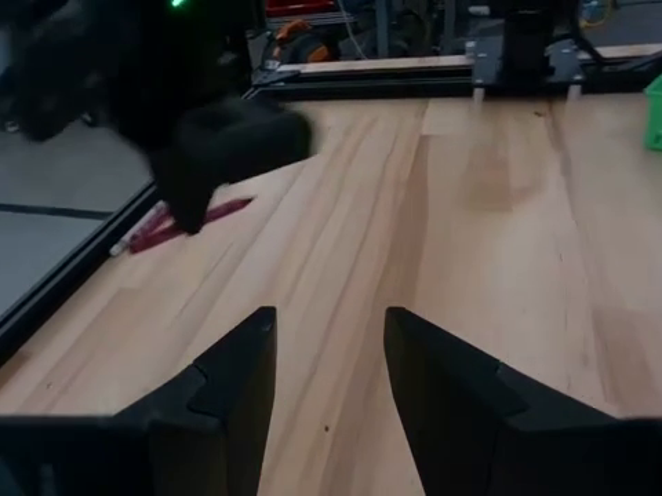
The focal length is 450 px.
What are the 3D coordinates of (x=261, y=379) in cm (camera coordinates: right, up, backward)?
(-1.3, -2.4, -7.9)

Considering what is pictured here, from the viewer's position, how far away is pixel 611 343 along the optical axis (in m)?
0.273

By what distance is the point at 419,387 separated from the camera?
8.6 centimetres

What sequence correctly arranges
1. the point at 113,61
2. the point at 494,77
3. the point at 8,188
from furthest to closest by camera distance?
1. the point at 8,188
2. the point at 494,77
3. the point at 113,61

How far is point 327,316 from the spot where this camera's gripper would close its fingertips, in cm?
20.5

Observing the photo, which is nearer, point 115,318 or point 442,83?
point 115,318

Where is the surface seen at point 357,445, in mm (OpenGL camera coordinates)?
(14, -104, -236)

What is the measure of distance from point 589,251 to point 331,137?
1.034ft

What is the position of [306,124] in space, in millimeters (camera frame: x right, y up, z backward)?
(-10, 51, -184)

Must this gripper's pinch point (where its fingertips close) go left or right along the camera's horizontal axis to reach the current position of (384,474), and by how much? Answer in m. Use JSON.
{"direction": "right", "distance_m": 0.024}

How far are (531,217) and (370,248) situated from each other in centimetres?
13.6

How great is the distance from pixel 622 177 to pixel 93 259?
0.474 metres

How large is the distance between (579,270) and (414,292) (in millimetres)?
116

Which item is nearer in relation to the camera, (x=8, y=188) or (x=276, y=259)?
(x=276, y=259)

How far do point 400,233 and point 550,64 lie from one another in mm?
368

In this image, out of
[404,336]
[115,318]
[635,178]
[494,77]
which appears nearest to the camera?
[404,336]

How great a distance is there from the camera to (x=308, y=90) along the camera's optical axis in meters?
0.656

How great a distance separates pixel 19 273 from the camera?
1.837 metres

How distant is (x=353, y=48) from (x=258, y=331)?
3.119 m

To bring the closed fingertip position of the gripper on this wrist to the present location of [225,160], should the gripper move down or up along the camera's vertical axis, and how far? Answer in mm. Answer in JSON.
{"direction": "up", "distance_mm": 53}

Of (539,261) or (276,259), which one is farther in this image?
(276,259)

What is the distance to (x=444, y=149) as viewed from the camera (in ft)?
1.616

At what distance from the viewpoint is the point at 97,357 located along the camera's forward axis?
30.0 centimetres

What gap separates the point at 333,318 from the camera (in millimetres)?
310

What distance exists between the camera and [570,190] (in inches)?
15.88

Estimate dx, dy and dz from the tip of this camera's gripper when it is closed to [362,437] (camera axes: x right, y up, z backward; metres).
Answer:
(0.014, -0.081, -0.129)

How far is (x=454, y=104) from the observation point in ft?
1.929
